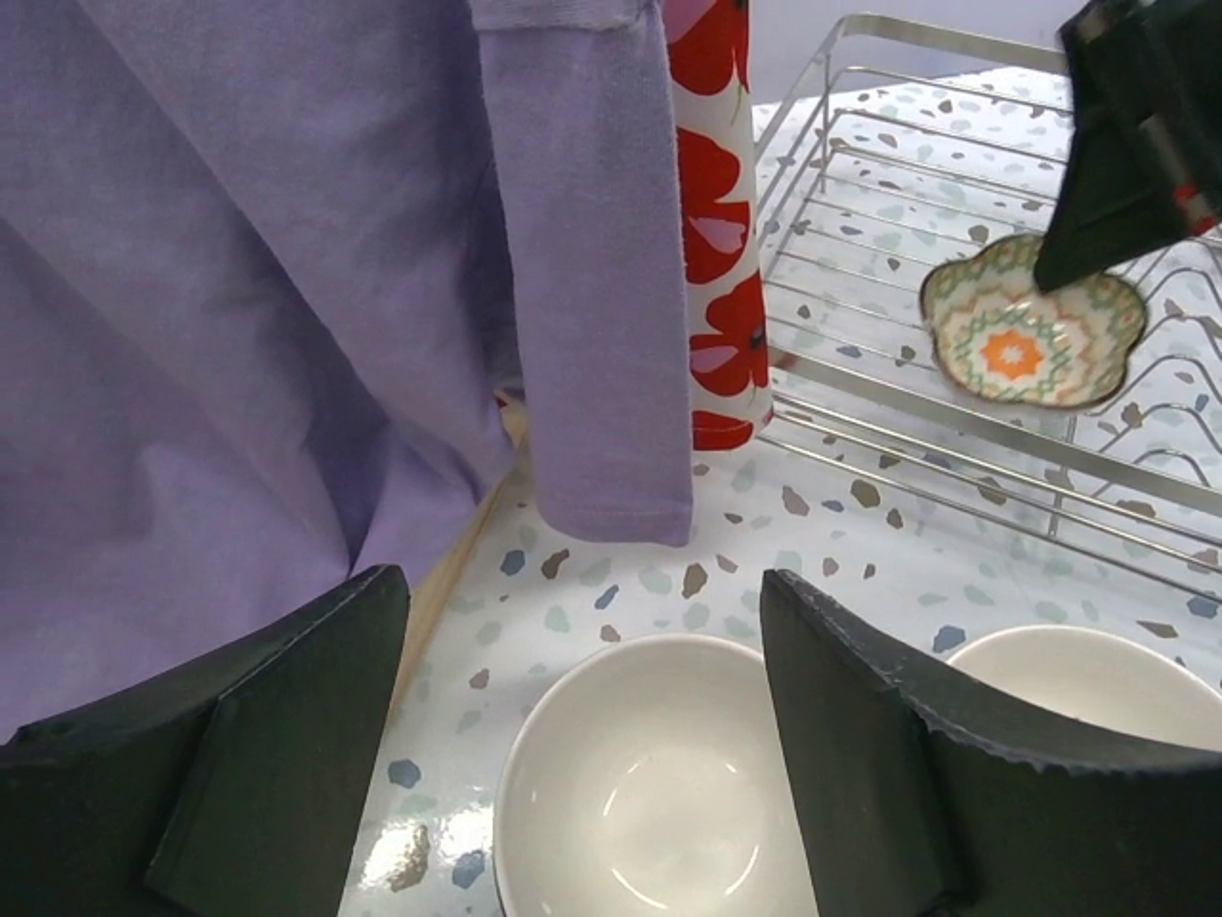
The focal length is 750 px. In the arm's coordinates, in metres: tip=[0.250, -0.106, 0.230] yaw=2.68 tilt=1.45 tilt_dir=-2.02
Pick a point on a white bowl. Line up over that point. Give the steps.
White bowl: at (650, 784)
Spot straight below the gripper: (614, 771)
Error right in the image: about 0.014 m
Error up in the image: about -0.003 m
Image right, in the arm's axes = (cos(yaw), sin(yaw)) = (cos(2.68), sin(2.68)) = (-0.895, 0.445)
Image up, in the arm's axes = (-sin(yaw), cos(yaw)) = (-0.445, -0.895)
Move = error right * image right + error up * image up = 0.014 * (-0.895, 0.445) + (-0.003) * (-0.445, -0.895) = (-0.011, 0.009) m
Target = tip + move = (0.250, -0.106) + (-0.011, 0.009) = (0.239, -0.097) m
Length of the move = sqrt((-0.011)^2 + 0.009^2) = 0.014 m
Lined up already (within 0.02 m)? 0.014 < 0.02, so yes
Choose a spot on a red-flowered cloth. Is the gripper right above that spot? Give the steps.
Red-flowered cloth: at (716, 230)
Spot straight below the gripper: (614, 771)
Error right in the image: about 0.039 m
Error up in the image: about 0.141 m
Image right, in the arm's axes = (cos(yaw), sin(yaw)) = (cos(2.68), sin(2.68)) = (-0.895, 0.445)
Image up, in the arm's axes = (-sin(yaw), cos(yaw)) = (-0.445, -0.895)
Move = error right * image right + error up * image up = 0.039 * (-0.895, 0.445) + 0.141 * (-0.445, -0.895) = (-0.098, -0.109) m
Target = tip + move = (0.250, -0.106) + (-0.098, -0.109) = (0.152, -0.215) m
Length of the move = sqrt((-0.098)^2 + (-0.109)^2) = 0.147 m
Lined up (within 0.02 m)? 0.147 >= 0.02, so no
